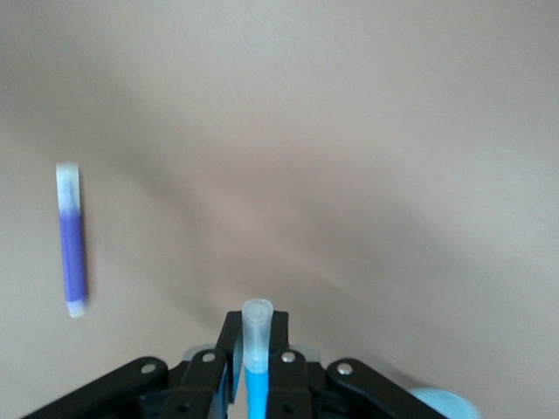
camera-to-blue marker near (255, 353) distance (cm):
15.5
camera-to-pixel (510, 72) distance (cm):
21.9
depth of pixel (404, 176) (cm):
24.8
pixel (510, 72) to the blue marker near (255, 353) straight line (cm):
23.4
